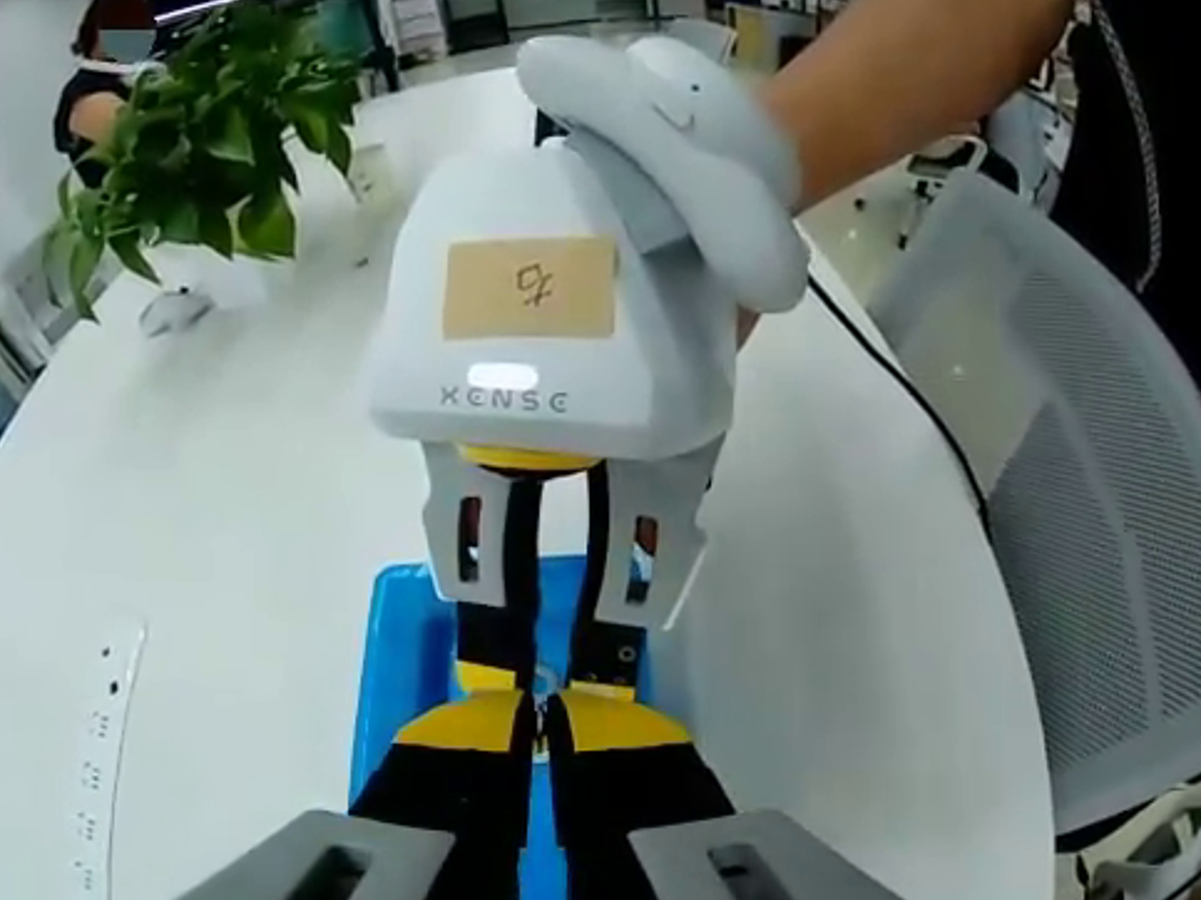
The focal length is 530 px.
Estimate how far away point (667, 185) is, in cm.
6.8
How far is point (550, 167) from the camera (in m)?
0.076
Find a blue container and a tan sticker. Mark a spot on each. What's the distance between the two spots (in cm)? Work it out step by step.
Blue container: pixel (409, 670), depth ≈ 23.7 cm
Tan sticker: pixel (535, 284), depth ≈ 7.3 cm
Gap in the image plane ≈ 14.4 cm
Depth gap = 23.7 - 7.3 = 16.4 cm
Straight-line distance = sqrt(gap in the image plane^2 + depth gap^2) = sqrt(14.4^2 + 16.4^2) = 21.8 cm
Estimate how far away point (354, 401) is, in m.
0.395
